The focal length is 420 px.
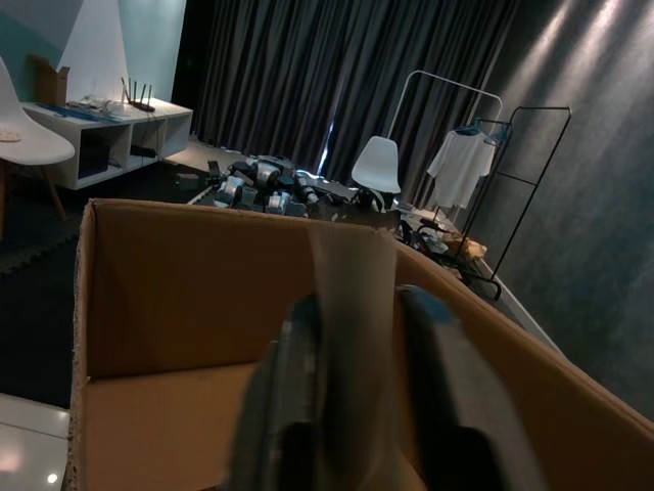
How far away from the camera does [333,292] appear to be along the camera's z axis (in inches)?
3.54

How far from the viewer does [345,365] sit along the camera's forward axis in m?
0.09

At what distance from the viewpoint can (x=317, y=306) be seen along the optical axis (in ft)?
0.31

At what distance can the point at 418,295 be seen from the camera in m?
0.10

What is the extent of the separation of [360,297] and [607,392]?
13.95 inches

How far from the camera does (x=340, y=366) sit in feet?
0.28

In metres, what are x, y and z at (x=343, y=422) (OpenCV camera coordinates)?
(0.004, 0.038, 0.086)

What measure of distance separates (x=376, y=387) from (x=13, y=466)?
127.9 centimetres

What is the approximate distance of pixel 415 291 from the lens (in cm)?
9.8

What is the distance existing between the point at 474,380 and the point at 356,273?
3.1cm

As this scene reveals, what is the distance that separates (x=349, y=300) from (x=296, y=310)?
0.046 ft

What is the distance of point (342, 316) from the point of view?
0.289 feet

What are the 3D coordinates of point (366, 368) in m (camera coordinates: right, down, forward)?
(0.009, 0.027, 0.087)

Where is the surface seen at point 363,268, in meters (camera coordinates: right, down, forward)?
(0.008, 0.006, 0.089)

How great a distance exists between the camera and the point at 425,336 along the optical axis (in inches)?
3.33

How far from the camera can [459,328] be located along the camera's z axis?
3.41 inches
